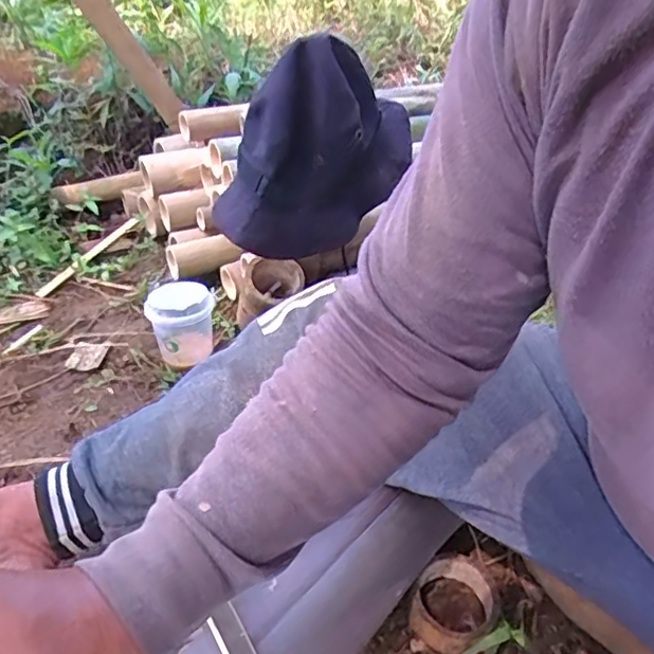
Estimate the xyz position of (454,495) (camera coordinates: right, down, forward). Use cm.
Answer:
(10.0, 13.3, 47.8)

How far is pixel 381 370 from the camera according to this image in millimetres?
344

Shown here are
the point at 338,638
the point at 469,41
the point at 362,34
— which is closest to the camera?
the point at 469,41

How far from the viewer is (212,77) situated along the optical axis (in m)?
1.34

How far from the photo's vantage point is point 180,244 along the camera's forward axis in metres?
0.96

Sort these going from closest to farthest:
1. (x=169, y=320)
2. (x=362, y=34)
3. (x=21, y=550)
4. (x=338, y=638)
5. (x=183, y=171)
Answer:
(x=338, y=638) < (x=21, y=550) < (x=169, y=320) < (x=183, y=171) < (x=362, y=34)

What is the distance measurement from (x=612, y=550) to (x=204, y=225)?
0.78 meters

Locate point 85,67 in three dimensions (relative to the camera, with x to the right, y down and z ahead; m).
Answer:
(-0.483, -0.519, 1.216)

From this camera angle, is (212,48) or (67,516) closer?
(67,516)

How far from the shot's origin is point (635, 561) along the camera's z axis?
0.39 metres

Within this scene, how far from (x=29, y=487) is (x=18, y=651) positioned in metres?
0.38

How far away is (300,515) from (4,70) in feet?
4.05

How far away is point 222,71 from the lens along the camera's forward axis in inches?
53.65

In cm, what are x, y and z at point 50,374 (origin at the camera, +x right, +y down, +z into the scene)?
(-38.1, 6.5, 83.9)

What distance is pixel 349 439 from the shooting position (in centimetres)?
32.7

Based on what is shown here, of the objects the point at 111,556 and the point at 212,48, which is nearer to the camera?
the point at 111,556

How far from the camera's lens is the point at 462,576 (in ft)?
1.98

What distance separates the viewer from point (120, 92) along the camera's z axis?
4.019 feet

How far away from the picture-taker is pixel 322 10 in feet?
6.09

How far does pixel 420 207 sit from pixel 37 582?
24.5 centimetres

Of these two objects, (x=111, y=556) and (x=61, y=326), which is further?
(x=61, y=326)

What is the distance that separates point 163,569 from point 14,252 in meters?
0.87

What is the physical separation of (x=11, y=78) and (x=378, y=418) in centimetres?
121.8
